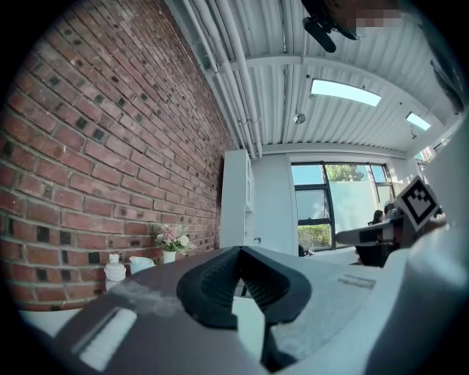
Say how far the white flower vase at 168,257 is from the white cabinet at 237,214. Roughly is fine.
72 centimetres
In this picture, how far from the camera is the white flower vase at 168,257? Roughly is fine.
38 centimetres
